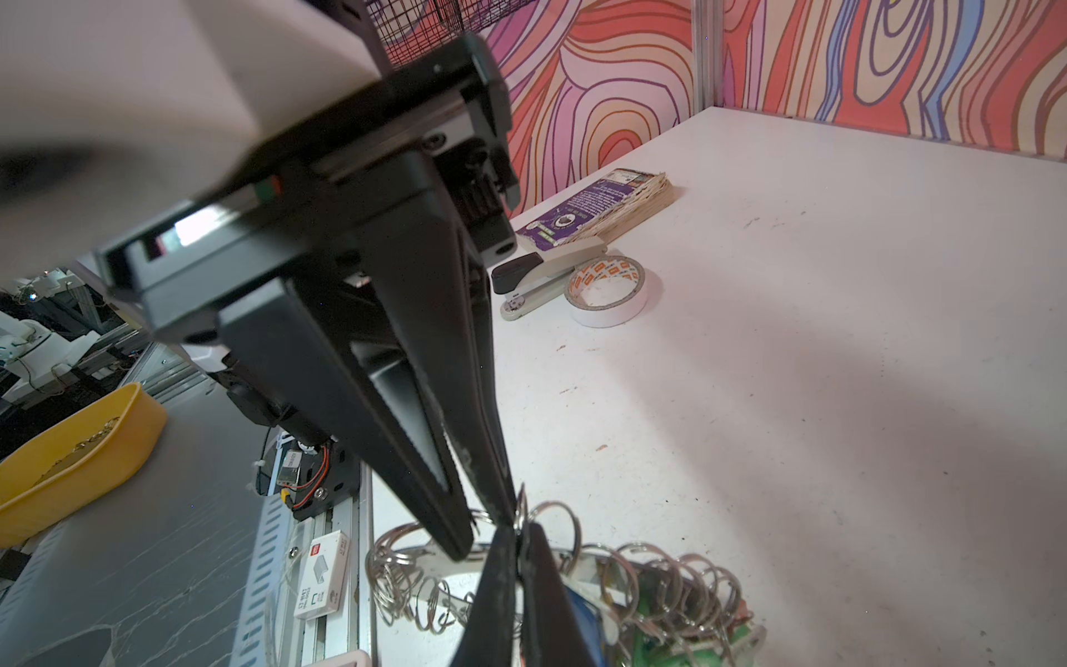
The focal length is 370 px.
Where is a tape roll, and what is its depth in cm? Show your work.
Position in the image: (606, 293)
Endpoints: (570, 304), (645, 279)
Size in the image = √((645 − 570)² + (304 − 279)²) = 79 px
Real size ≈ 8.4 cm
Distance = focal length × real size / size in the image = 370 × 8.4 / 79 = 39.3 cm
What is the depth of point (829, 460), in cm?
25.0
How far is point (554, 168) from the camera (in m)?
0.690
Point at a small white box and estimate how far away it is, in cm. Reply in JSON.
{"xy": [328, 557], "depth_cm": 32.1}
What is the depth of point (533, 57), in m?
0.591
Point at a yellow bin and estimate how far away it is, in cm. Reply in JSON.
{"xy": [128, 443], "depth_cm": 52.1}
